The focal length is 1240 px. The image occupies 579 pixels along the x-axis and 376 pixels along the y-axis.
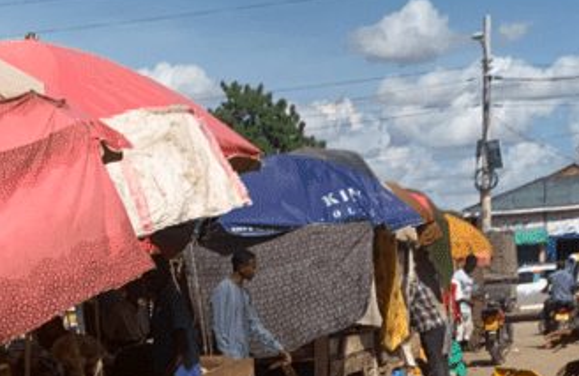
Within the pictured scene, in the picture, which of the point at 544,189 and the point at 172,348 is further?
the point at 544,189

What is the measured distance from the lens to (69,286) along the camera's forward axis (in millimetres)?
7109

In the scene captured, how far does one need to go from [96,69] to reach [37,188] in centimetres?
324

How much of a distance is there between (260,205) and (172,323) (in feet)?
18.4

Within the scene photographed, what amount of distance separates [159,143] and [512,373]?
312 centimetres

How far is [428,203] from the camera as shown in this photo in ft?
88.1

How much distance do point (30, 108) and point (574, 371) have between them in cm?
409

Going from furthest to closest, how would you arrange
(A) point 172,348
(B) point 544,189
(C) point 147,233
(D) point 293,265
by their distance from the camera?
1. (B) point 544,189
2. (D) point 293,265
3. (A) point 172,348
4. (C) point 147,233

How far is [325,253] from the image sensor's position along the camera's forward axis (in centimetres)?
1630

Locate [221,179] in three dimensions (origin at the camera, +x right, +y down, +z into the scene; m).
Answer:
(-0.54, -0.07, 9.77)

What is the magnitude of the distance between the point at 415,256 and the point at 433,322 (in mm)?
3754

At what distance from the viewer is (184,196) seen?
370 inches

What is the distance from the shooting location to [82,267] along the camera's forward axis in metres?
7.29

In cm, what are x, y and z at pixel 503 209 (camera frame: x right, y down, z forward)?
(1281, 129, 7570)

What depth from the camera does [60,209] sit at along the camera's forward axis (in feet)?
24.2

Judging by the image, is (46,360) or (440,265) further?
(440,265)

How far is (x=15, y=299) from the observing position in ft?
22.0

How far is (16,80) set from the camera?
27.6 feet

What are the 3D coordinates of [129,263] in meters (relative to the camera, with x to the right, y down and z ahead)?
(-0.99, 0.47, 7.65)

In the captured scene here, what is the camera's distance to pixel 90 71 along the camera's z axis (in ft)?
33.9

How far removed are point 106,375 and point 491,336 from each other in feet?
53.7

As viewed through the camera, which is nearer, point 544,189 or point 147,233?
point 147,233

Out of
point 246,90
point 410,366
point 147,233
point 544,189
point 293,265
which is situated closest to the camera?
point 147,233
